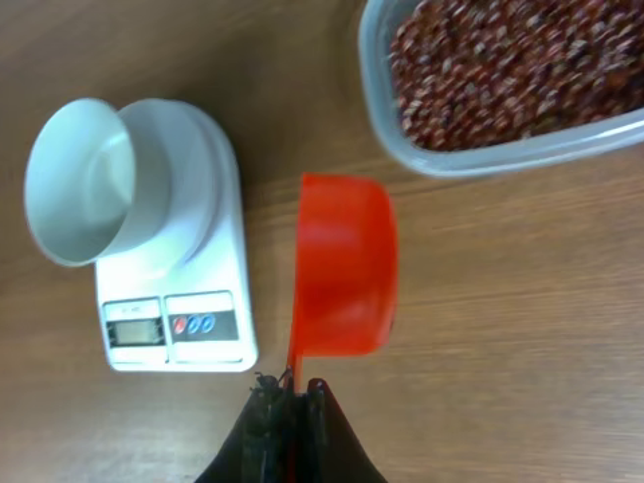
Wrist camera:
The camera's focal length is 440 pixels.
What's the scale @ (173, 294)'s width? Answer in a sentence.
The real-world width of the scale @ (173, 294) is close to 6.0 inches.

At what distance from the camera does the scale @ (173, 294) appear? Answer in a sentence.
The distance between the lens and the scale @ (173, 294) is 13.8 inches.

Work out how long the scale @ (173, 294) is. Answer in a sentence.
The overall length of the scale @ (173, 294) works out to 8.6 inches.

